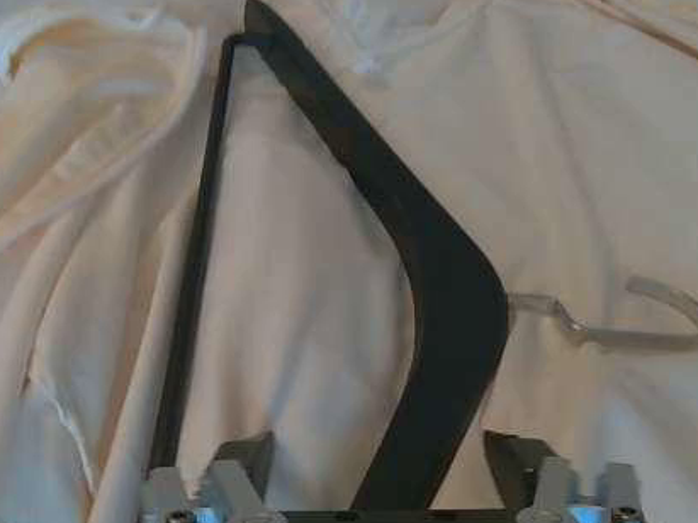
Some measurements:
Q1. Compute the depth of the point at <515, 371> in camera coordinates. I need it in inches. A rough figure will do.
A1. 10 inches

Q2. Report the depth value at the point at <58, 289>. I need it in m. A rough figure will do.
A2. 0.24 meters

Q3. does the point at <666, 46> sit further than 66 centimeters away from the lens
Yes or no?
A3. no

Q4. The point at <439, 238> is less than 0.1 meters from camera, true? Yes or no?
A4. no

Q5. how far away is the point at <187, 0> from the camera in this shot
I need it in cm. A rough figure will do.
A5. 42 centimeters

